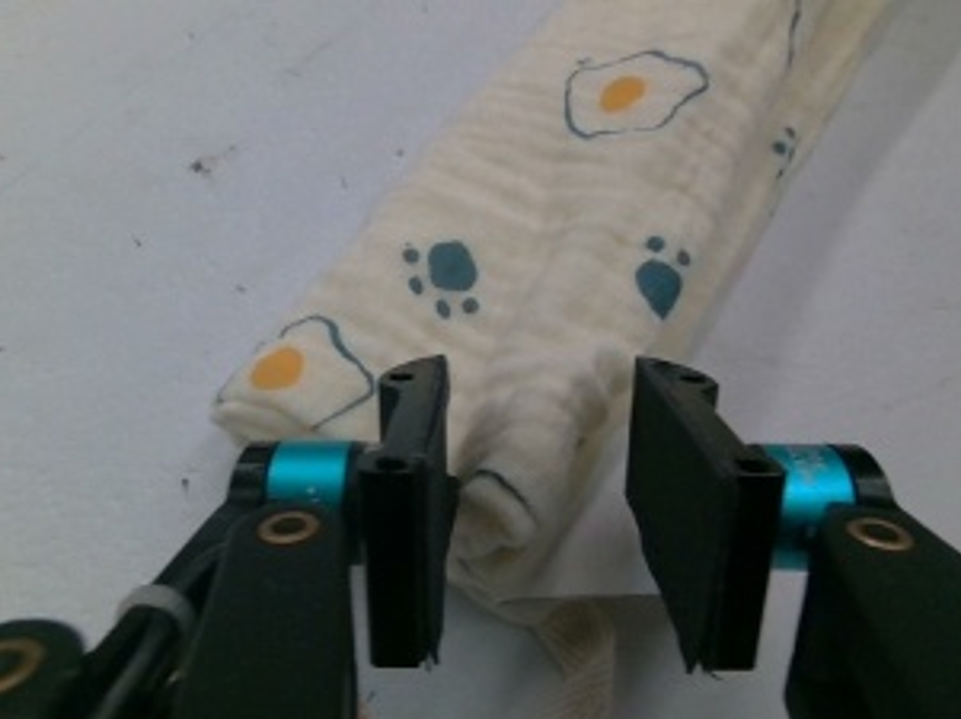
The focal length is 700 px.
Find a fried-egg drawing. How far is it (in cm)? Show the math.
Location: (630, 94)
Opposite edges: (567, 102), (706, 83)
Span in the image = √((706 − 567)² + (102 − 83)²) = 140 px
Physical span ≈ 3.0 cm
Distance = focal length × physical span / span in the image = 700 × 3.0 / 140 = 15.0 cm
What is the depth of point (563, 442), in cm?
10.0
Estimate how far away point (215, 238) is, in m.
0.17
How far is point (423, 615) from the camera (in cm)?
7.5
